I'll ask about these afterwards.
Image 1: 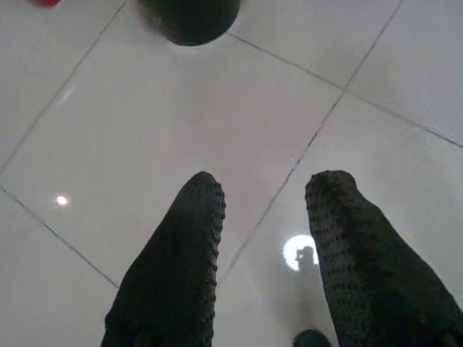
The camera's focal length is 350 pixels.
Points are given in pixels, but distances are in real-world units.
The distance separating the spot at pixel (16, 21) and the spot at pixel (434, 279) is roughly 1140 mm.
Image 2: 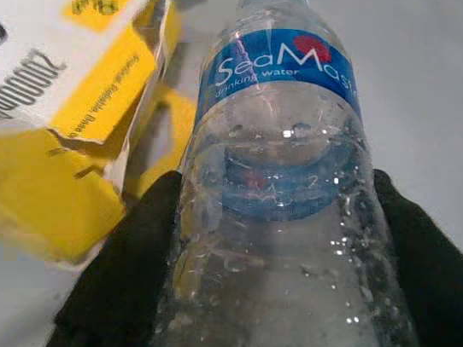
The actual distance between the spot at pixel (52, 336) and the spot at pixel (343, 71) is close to 99 mm.
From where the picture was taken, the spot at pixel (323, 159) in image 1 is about 662 mm away.
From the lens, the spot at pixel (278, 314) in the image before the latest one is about 618 mm away.
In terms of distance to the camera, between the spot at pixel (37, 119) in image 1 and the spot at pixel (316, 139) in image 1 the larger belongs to the spot at pixel (37, 119) in image 1.
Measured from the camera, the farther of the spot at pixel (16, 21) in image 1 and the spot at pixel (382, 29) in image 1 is the spot at pixel (16, 21) in image 1.
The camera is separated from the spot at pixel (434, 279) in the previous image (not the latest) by 64 mm.
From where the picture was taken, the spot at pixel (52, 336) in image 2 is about 65 mm away.
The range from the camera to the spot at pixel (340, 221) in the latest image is 73 mm.
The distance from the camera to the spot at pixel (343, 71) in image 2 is 104 mm.
